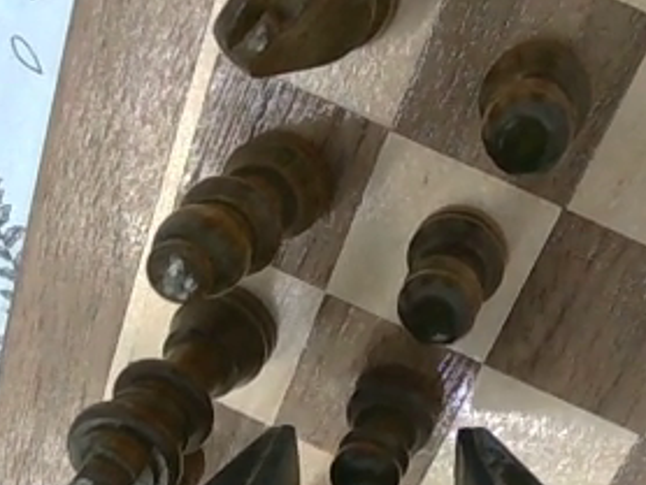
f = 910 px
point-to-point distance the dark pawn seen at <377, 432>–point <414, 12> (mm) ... 65
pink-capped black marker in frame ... False
